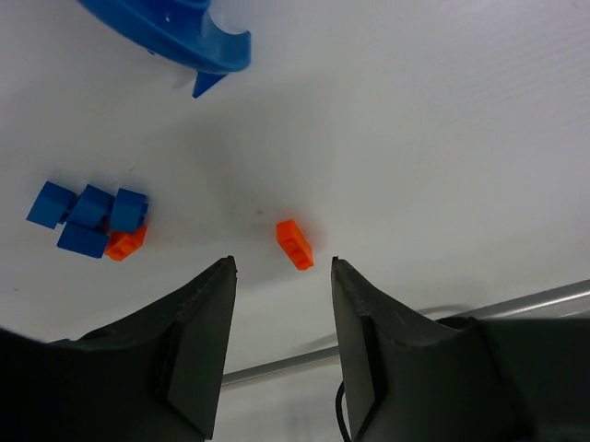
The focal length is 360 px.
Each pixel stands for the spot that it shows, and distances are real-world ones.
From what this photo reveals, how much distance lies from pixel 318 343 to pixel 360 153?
15.8cm

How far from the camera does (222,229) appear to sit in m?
0.156

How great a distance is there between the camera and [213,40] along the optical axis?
0.083m

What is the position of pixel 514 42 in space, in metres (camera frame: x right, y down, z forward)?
(0.064, -0.053, 0.105)

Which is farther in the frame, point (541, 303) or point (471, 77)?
point (541, 303)

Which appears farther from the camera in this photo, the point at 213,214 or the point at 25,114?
the point at 213,214

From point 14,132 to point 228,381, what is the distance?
0.222m

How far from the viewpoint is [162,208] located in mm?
144

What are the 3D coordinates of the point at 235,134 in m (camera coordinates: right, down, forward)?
(-0.021, -0.029, 0.122)

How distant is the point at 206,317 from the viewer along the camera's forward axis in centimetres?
10.4

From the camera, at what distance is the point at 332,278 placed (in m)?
0.149

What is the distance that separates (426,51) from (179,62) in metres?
0.072

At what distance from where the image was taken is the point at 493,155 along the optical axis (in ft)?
0.446

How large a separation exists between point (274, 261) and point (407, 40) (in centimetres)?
11.0

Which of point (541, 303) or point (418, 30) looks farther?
point (541, 303)

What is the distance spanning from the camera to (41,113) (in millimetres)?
111

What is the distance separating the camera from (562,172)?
0.145m

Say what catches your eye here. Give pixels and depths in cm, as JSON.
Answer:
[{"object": "small orange lego", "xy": [295, 243], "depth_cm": 15.3}, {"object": "metal rail", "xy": [516, 305], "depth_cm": 22.4}]
